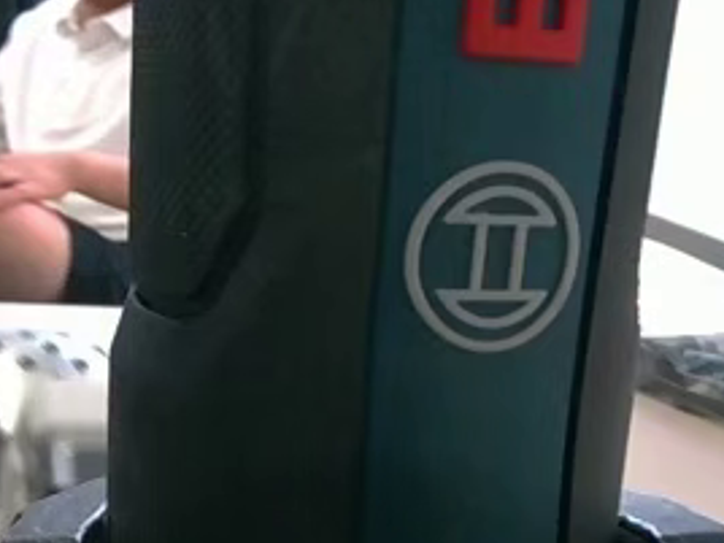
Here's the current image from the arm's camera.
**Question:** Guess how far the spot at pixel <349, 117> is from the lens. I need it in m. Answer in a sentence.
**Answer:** Seen from the camera, the spot at pixel <349, 117> lies at a depth of 0.062 metres.

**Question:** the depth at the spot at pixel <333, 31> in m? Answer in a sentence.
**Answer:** The depth at the spot at pixel <333, 31> is 0.062 metres.

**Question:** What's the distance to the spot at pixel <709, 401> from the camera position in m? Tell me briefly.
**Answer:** The spot at pixel <709, 401> sits 0.691 metres from the camera.

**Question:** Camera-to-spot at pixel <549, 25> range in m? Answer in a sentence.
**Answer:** From the viewpoint of this photo, the spot at pixel <549, 25> is 0.064 metres away.

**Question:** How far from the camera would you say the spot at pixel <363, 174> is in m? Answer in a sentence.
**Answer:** The range from the camera to the spot at pixel <363, 174> is 0.063 metres.

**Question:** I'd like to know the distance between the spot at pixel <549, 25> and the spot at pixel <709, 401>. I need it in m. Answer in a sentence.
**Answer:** The Euclidean distance from the spot at pixel <549, 25> to the spot at pixel <709, 401> measures 0.669 metres.

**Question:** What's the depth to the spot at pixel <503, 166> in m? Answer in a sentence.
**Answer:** In camera coordinates, the spot at pixel <503, 166> has a depth of 0.064 metres.

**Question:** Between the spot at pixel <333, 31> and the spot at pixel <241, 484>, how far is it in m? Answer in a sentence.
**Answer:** The spot at pixel <241, 484> and the spot at pixel <333, 31> sit about 0.028 metres from each other.

